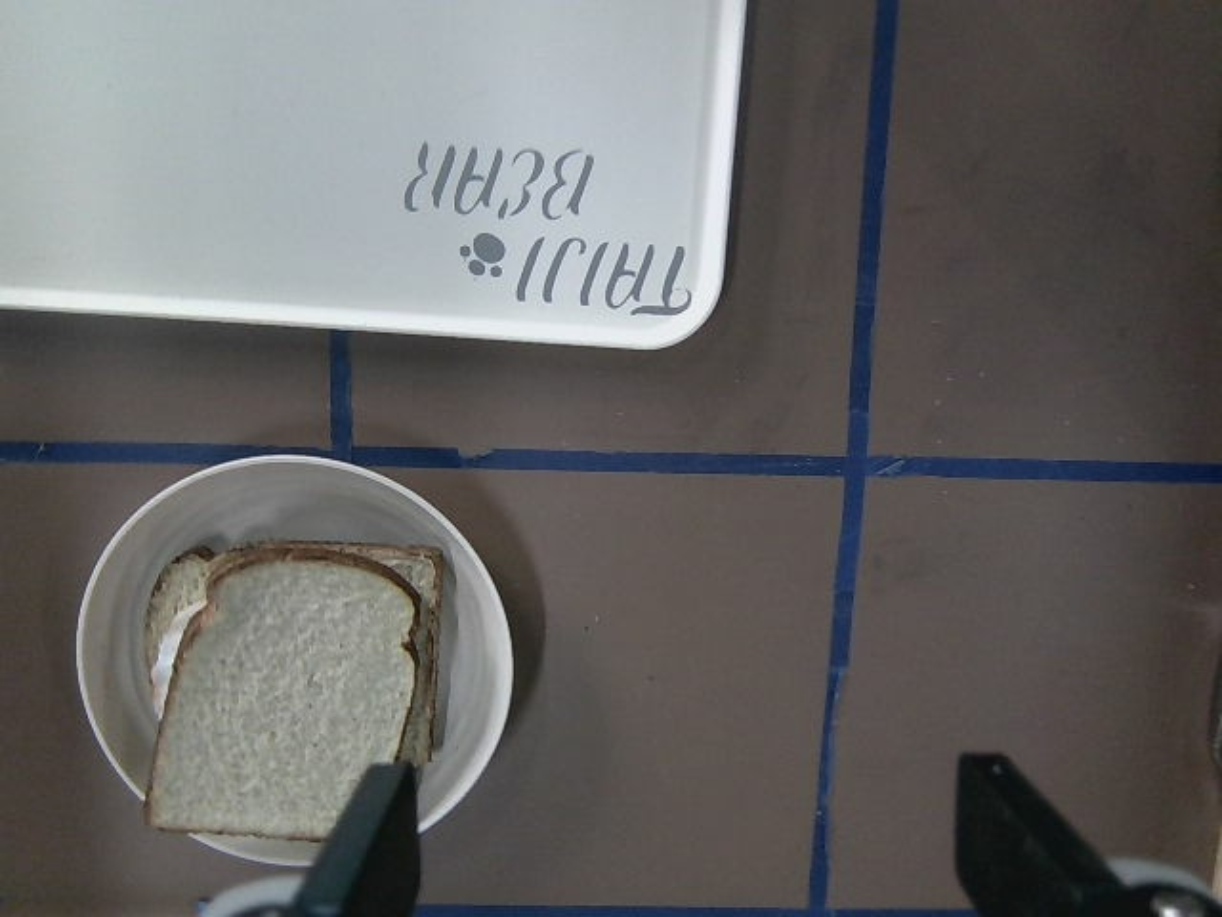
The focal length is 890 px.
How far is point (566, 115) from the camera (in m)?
0.401
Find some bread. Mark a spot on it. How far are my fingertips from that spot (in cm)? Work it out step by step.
Where the fingertips would meet: at (680, 778), depth: about 16.0 cm
Bread: at (294, 696), depth: about 40.0 cm
Forward = object depth - fingertip depth = 40.0 - 16.0 = 24.0 cm
Right of the fingertips: about -15.6 cm
Down from the fingertips: about 4.9 cm
Total distance = sqrt(forward^2 + right^2 + down^2) = sqrt(24.0^2 + (-15.6)^2 + 4.9^2) = 29.0 cm
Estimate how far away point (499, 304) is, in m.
0.413
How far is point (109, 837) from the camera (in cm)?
45.1
